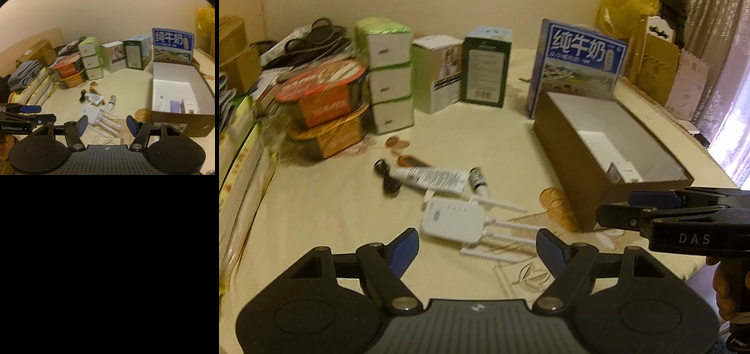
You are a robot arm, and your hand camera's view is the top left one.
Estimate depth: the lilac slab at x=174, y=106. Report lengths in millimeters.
331 millimeters.
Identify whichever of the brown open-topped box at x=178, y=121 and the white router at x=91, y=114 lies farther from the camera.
The white router.
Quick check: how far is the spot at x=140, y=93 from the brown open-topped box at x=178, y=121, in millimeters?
268 millimeters.
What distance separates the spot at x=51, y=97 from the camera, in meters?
0.603 meters.
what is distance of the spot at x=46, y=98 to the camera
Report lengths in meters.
0.602 meters.
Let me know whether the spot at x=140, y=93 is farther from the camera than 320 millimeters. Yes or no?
Yes.
